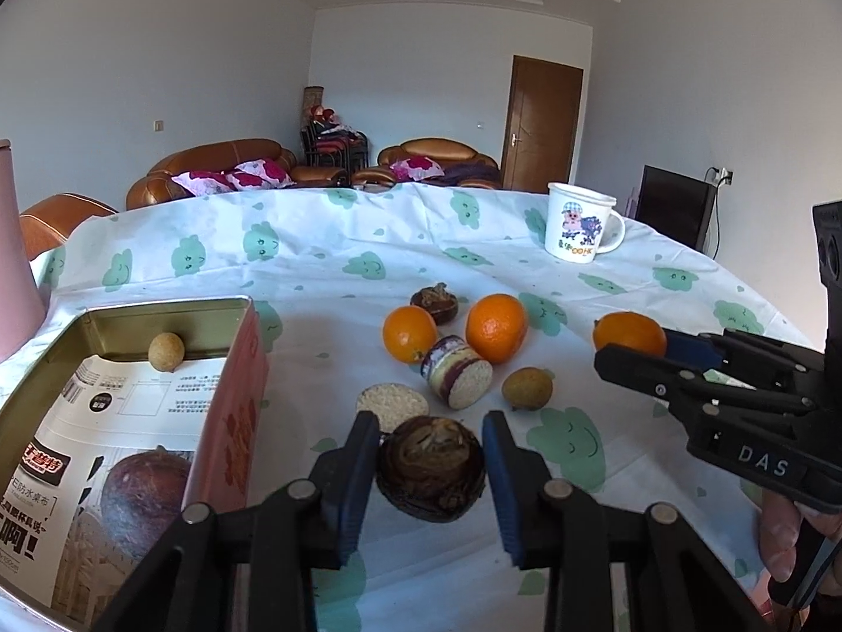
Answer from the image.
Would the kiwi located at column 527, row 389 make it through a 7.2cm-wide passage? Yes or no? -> Yes.
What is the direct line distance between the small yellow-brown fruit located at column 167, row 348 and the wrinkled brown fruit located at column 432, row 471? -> About 18.9cm apart.
